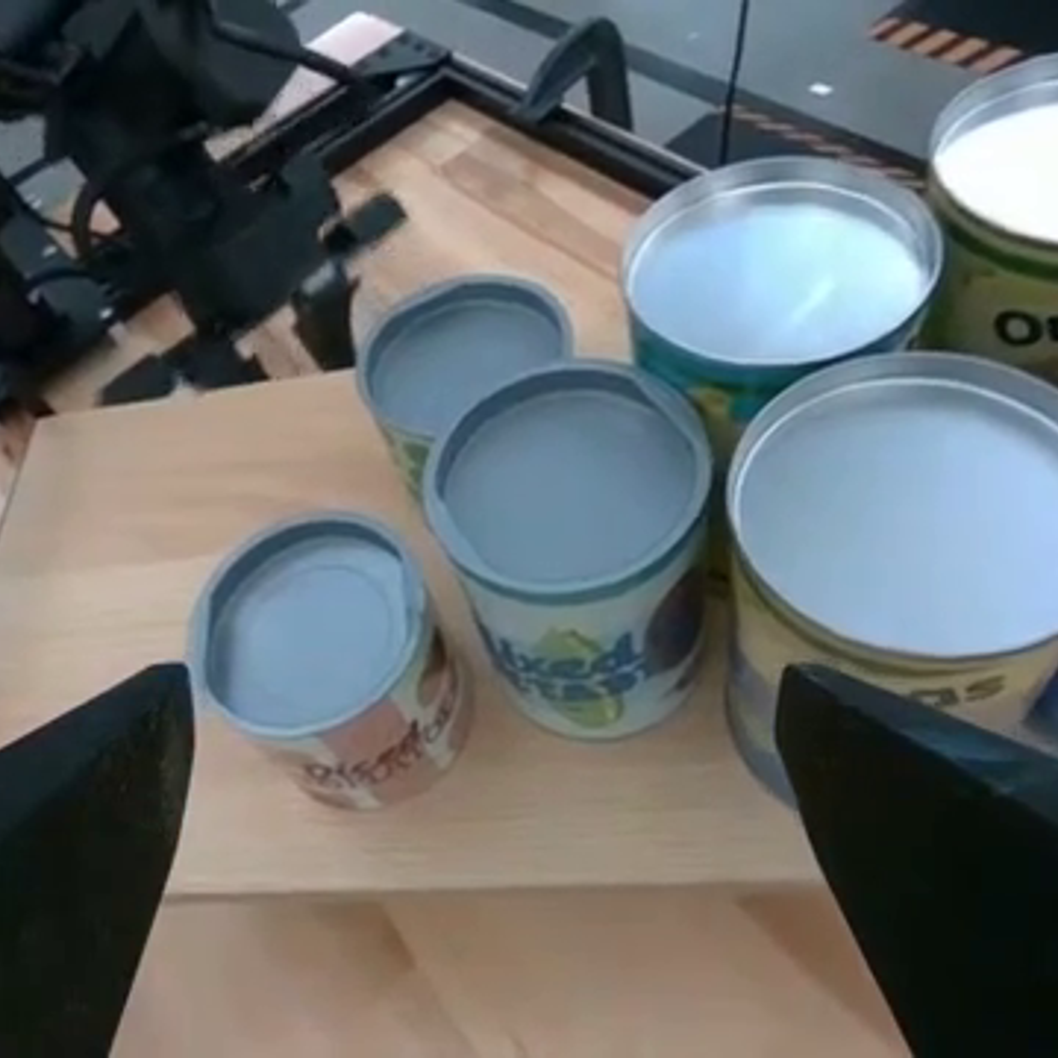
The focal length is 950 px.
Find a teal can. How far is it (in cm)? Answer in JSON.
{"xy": [780, 268], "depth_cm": 21.7}
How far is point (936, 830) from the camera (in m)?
0.081
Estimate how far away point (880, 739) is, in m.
0.087
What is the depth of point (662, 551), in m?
0.199
